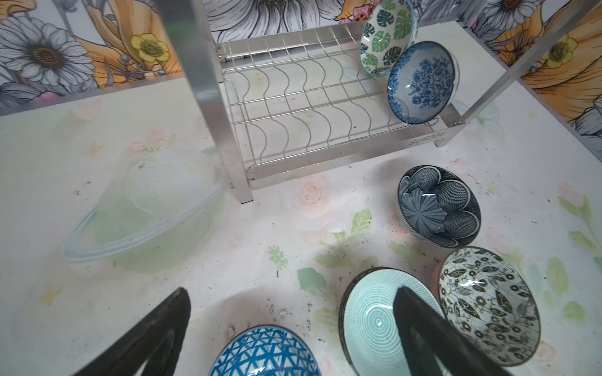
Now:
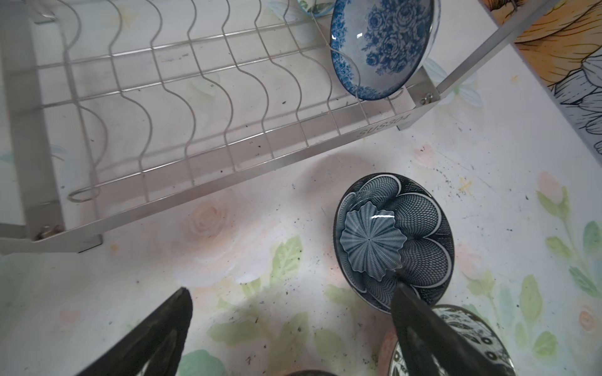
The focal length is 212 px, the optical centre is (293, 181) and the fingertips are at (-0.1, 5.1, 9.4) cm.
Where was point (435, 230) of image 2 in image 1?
[466, 204]
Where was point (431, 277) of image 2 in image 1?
[465, 231]
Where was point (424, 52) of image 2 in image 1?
[450, 95]
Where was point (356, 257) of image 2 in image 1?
[411, 222]
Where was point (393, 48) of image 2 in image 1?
[431, 93]
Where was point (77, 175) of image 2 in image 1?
[250, 159]
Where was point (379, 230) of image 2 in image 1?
[426, 208]
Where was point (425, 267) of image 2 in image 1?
[460, 227]
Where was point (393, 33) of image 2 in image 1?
[430, 84]
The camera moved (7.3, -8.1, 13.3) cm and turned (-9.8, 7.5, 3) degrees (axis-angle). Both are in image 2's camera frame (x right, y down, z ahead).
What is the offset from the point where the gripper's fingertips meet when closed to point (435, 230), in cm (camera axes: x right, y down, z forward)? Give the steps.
Same point in image 1: (466, 204)
Lens distortion: small
Without the rotation = (466, 204) rotated by (9.8, -7.5, -3) degrees = (424, 160)
Parallax in y = 160 - 230 = -70 px
Pixels from centre = 160 - 181 = -21 px
Depth = (focal length × move down - pixels from centre × move ahead) / parallax = (212 × (-8.1) - (-21) × 13.3) / (-70) = (-1717.2 - (-279.3)) / (-70) = -1437.9 / (-70) = 20.5 cm
Right of the camera ≈ 13.8 cm
Down from the camera ≈ 4.5 cm
Offset = (right, down, depth) - fingertips = (13.8, 4.5, 20.5) - (-0.1, 5.1, 9.4) = (13.9, -0.6, 11.1) cm
Between the fingers? no
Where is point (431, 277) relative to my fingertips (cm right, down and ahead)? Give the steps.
Same point in image 1: (465, 231)
Lens distortion: small
Without the rotation = (465, 231) rotated by (9.8, -7.5, -3) degrees = (422, 184)
Parallax in y = 184 - 277 = -93 px
Pixels from centre = 184 - 181 = 3 px
Depth = (focal length × move down - pixels from centre × move ahead) / parallax = (212 × (-8.1) - 3 × 13.3) / (-93) = (-1717.2 - 39.9) / (-93) = -1757.1 / (-93) = 18.9 cm
Right of the camera ≈ 12.4 cm
Down from the camera ≈ 8.1 cm
Offset = (right, down, depth) - fingertips = (12.4, 8.1, 18.9) - (-0.1, 5.1, 9.4) = (12.5, 3.0, 9.5) cm
Between the fingers? no
